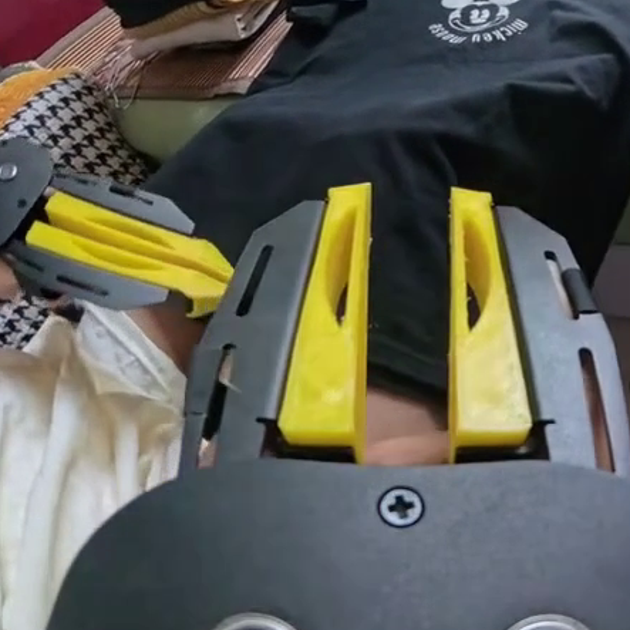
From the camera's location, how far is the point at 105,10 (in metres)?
0.98

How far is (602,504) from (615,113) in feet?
1.37

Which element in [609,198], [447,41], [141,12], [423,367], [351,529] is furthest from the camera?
[141,12]

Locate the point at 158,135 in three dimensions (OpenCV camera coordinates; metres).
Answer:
(-0.333, -0.336, 0.738)

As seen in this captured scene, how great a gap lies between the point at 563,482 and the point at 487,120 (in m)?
0.33

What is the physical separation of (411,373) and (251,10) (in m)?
0.70

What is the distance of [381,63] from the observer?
48.0 centimetres

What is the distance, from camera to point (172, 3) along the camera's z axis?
55.7cm

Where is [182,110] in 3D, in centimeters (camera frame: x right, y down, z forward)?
(-26.9, -36.5, 68.2)

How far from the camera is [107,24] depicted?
100.5 cm

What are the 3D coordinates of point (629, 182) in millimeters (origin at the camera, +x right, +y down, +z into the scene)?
(316, -120, 302)

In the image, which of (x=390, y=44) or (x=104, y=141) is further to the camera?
(x=104, y=141)

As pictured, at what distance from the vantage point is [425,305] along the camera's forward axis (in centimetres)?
26.4

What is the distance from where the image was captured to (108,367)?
0.36 meters

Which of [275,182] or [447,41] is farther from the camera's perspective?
[447,41]

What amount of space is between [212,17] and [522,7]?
54.6cm

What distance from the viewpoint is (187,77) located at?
2.317ft

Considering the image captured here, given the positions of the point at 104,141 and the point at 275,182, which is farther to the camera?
the point at 104,141

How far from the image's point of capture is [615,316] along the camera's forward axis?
0.71 meters

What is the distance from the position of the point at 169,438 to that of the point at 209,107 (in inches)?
22.16

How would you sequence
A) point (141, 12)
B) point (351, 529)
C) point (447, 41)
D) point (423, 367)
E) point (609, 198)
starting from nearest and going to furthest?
point (351, 529) < point (423, 367) < point (609, 198) < point (447, 41) < point (141, 12)

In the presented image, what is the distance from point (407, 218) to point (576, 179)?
0.19m

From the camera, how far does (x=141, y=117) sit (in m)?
0.74
